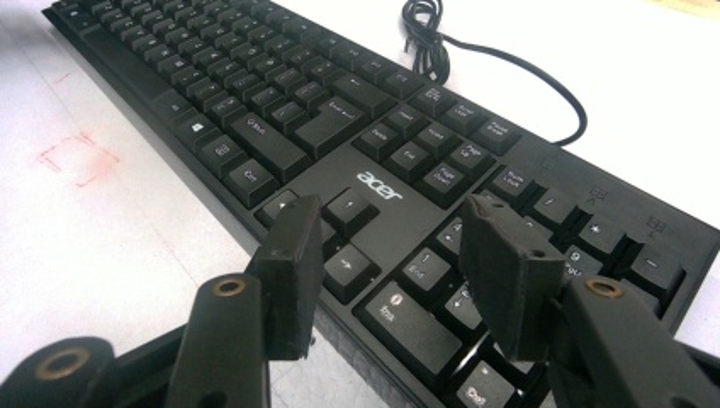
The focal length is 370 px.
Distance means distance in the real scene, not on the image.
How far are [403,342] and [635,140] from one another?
179 mm

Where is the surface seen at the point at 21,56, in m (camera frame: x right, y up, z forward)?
(-0.249, 0.108, 0.271)

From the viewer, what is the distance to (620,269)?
132 millimetres

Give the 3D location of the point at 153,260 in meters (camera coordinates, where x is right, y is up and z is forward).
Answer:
(-0.090, -0.025, 0.160)

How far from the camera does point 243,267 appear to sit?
157mm

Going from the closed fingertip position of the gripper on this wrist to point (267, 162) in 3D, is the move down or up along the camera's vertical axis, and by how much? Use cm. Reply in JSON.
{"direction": "up", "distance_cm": 2.6}

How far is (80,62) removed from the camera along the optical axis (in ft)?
0.857

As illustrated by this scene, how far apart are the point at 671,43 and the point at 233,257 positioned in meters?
0.326

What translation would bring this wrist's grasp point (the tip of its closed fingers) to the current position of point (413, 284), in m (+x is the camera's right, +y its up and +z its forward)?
(0.010, -0.022, 0.018)

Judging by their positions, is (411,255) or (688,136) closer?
(411,255)

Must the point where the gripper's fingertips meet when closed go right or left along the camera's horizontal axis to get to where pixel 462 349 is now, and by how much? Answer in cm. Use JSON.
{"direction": "right", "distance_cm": 2.4}

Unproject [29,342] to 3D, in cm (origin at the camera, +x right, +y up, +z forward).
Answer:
(-12.5, -5.3, 13.9)

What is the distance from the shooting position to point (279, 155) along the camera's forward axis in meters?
0.170

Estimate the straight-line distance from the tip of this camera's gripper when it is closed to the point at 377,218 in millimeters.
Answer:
39

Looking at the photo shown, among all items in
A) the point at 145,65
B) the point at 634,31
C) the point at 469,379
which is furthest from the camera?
the point at 634,31

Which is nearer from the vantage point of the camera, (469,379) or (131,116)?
(469,379)

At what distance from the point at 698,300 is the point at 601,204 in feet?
0.165

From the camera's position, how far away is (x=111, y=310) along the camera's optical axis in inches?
5.76

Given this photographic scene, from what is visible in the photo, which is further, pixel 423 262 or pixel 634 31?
pixel 634 31

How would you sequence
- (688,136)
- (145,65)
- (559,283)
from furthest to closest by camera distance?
(145,65) → (688,136) → (559,283)

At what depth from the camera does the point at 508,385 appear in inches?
4.31

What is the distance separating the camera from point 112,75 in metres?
0.226

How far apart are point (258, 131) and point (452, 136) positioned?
0.306 feet

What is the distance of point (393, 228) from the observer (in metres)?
0.148

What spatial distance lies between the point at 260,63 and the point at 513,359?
0.662ft

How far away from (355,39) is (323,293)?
0.206m

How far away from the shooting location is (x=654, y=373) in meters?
0.048
